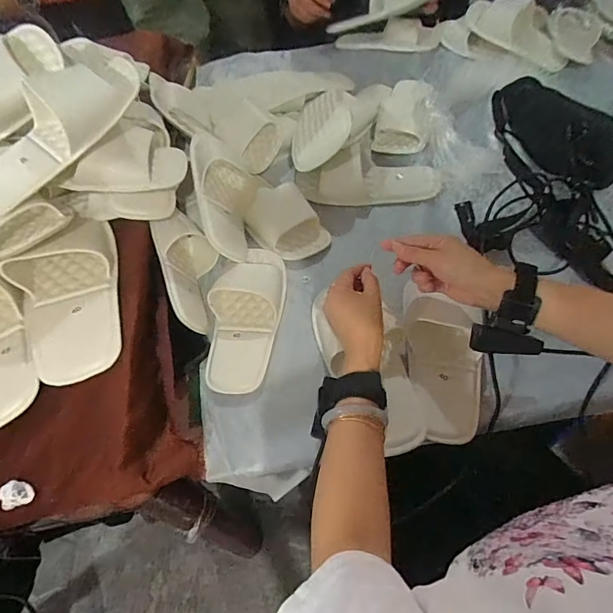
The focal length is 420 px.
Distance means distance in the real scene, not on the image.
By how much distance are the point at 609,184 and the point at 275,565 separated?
1.025 meters

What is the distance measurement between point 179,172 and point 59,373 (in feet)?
0.945

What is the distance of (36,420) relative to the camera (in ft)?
1.359

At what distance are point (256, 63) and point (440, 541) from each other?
1.090m

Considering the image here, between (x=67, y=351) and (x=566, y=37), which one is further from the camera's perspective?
(x=566, y=37)

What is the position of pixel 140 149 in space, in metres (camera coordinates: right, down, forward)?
(-0.214, -0.202, 0.547)

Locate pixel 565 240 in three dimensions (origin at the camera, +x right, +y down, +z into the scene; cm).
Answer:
(36.9, -9.4, 60.5)

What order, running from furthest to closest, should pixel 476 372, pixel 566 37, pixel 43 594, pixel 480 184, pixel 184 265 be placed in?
pixel 43 594, pixel 566 37, pixel 480 184, pixel 184 265, pixel 476 372

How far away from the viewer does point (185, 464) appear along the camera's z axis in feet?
1.348

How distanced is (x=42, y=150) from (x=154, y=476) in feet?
1.251

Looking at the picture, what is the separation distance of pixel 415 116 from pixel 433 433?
0.571 metres

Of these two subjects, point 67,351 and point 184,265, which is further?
point 184,265

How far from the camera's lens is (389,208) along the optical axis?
0.700 metres

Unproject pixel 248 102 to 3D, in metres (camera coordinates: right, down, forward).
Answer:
(-0.107, -0.377, 0.786)

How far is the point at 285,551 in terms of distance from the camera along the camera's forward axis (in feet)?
3.329

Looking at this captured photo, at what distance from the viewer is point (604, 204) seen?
0.653m

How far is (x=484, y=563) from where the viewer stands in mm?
246

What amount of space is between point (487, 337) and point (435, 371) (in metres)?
0.075

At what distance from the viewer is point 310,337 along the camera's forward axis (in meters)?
0.572

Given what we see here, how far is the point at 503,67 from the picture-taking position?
34.09 inches

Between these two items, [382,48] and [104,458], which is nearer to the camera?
[104,458]

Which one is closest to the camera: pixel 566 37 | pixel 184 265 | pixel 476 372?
pixel 476 372

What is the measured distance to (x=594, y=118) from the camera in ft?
2.193
